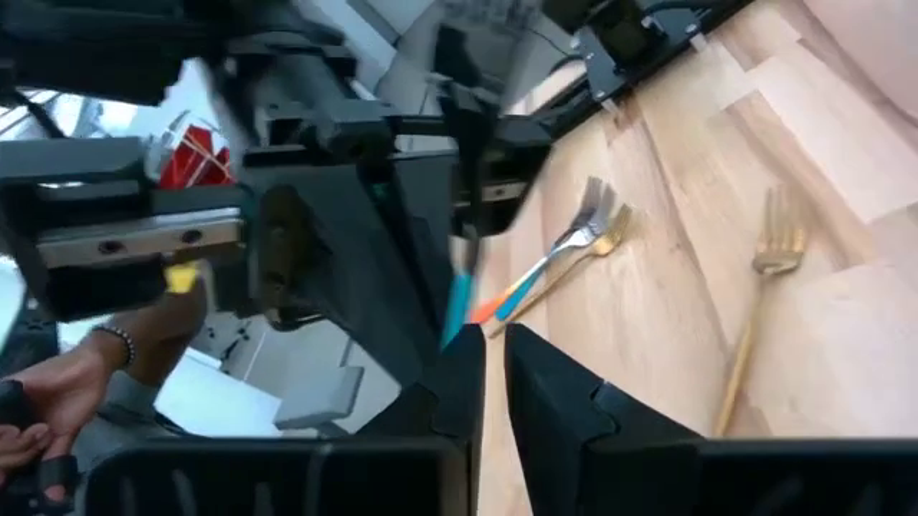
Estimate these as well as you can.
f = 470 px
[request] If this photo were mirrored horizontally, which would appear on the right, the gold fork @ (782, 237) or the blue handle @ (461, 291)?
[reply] the blue handle
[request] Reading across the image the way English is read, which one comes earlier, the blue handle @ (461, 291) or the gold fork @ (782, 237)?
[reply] the blue handle
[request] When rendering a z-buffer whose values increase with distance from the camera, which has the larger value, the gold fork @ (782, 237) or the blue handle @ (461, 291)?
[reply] the gold fork
